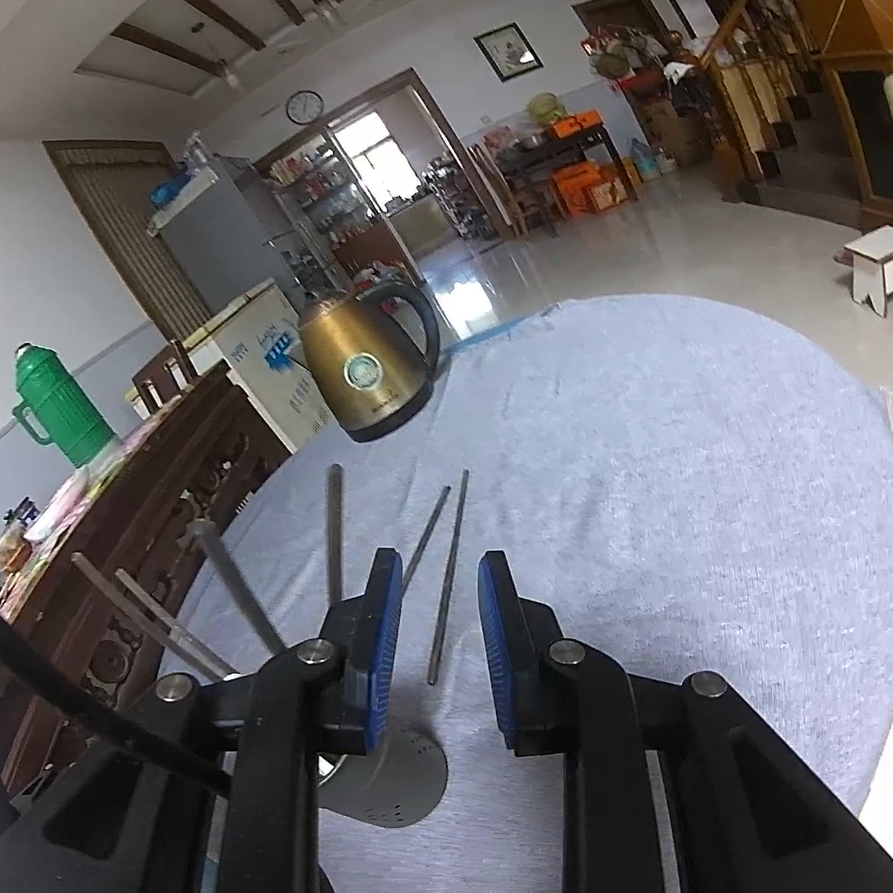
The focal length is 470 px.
How wide must the gripper open to fit around the brass-coloured kettle, in centimetres? Answer: 21.2
What's farther from the viewpoint: the brass-coloured kettle or the grey-blue cloth? Answer: brass-coloured kettle
